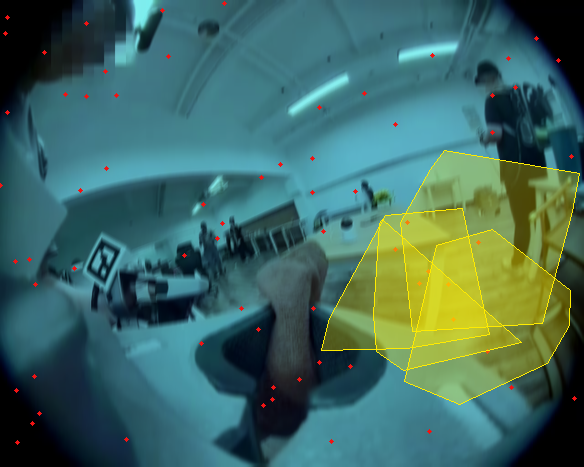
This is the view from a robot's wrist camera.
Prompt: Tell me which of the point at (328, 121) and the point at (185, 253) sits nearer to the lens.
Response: point at (185, 253)

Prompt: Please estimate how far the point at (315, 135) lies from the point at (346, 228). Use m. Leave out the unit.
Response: 3.76

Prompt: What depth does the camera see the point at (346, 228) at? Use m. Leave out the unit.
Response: 0.63

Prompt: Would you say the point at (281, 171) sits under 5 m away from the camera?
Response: Yes

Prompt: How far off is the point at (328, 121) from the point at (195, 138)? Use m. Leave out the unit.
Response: 3.13

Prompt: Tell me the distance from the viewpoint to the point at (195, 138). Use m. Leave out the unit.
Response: 1.79

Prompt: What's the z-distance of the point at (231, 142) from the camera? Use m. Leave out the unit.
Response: 2.36

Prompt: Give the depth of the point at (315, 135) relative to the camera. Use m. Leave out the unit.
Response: 3.26

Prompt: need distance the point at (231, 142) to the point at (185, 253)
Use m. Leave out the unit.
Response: 2.32

